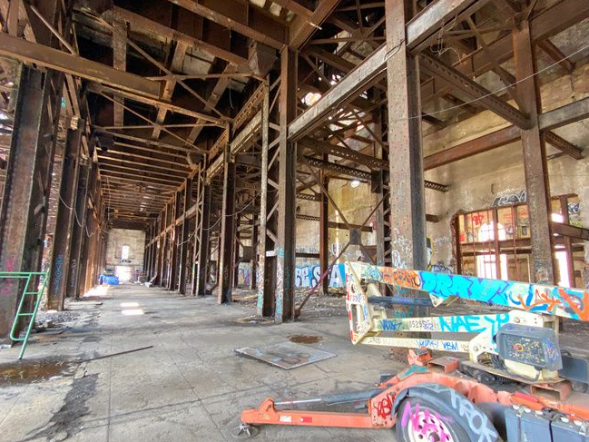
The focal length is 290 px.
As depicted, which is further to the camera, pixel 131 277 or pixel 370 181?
pixel 131 277

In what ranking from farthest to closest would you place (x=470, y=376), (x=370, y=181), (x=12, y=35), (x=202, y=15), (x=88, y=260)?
(x=88, y=260)
(x=370, y=181)
(x=202, y=15)
(x=12, y=35)
(x=470, y=376)

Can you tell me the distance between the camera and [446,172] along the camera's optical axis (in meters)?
14.1

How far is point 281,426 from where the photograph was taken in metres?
2.44

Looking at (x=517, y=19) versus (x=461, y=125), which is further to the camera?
(x=461, y=125)

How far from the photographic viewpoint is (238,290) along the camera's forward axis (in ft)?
61.1

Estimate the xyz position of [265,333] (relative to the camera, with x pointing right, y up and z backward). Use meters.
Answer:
(-0.60, -2.35, -5.98)

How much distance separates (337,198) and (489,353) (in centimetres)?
1829

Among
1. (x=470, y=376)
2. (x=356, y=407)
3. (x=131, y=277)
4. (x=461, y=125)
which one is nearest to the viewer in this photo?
(x=470, y=376)

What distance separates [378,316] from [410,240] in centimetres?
170

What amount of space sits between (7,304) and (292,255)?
5.55 metres

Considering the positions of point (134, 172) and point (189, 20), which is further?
point (134, 172)

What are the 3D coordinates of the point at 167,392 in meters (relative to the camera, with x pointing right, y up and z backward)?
(-1.37, -1.86, -3.09)

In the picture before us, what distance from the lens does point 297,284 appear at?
67.7ft

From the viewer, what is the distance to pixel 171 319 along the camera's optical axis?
759 cm

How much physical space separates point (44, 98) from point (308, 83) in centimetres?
732

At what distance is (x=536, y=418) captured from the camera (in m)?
1.58

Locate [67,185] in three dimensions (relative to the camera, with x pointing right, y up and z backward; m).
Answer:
(-7.36, 1.11, -9.83)

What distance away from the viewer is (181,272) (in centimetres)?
1665

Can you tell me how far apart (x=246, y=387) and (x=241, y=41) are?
366 inches

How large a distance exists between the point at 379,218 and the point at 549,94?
7.52 metres

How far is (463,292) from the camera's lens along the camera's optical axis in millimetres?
2137

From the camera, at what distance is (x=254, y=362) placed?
13.4 feet
